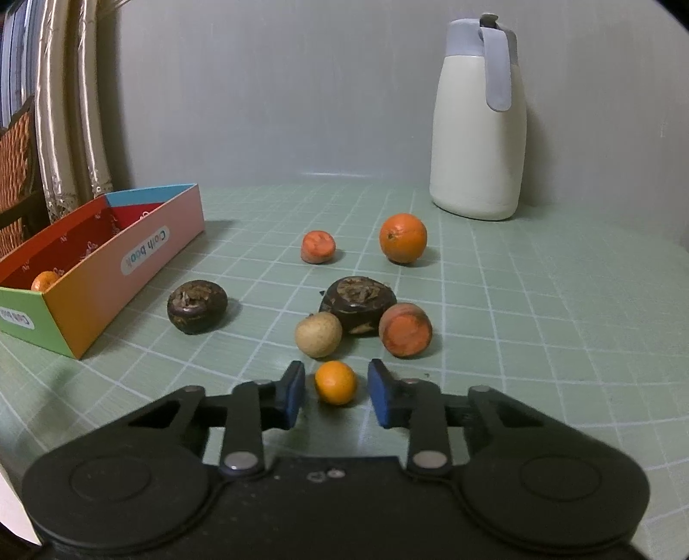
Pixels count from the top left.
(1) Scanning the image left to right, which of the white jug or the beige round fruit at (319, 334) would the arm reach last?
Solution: the white jug
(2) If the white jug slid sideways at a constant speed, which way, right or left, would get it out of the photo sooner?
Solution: right
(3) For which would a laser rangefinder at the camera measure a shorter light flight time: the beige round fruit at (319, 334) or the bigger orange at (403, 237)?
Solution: the beige round fruit
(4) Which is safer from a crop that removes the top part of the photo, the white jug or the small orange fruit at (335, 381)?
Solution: the small orange fruit
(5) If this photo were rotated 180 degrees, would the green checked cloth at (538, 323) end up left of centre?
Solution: yes
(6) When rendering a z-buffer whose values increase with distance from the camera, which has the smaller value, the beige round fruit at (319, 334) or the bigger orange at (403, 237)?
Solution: the beige round fruit
